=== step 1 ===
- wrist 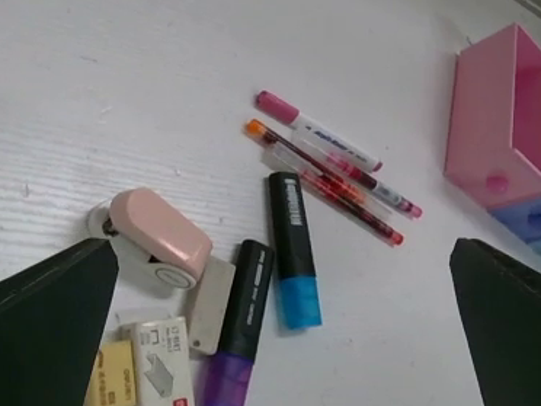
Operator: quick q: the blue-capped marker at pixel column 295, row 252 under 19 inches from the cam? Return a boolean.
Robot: true
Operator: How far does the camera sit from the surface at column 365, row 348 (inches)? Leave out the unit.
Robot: 16.0
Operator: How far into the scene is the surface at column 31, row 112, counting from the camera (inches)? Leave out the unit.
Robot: 11.8
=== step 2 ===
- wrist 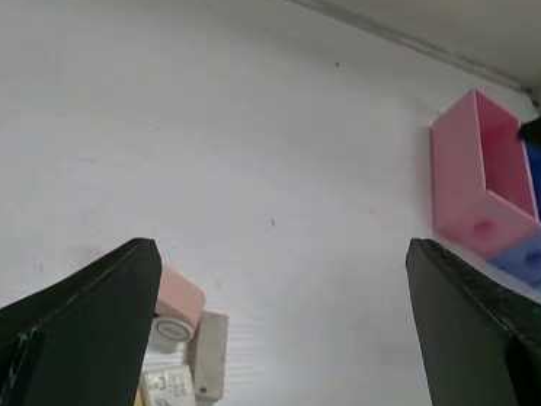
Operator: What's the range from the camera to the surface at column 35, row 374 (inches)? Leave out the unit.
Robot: 3.2
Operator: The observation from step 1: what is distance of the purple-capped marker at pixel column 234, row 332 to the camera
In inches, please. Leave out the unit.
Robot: 12.9
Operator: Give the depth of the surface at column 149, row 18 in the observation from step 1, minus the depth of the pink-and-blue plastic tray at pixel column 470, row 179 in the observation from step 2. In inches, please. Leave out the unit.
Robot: -7.3
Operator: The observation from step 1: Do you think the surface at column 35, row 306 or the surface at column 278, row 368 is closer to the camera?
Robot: surface at column 35, row 306
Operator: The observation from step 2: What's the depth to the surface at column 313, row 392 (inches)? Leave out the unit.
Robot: 15.4
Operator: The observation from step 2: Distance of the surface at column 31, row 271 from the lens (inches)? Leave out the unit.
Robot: 13.1
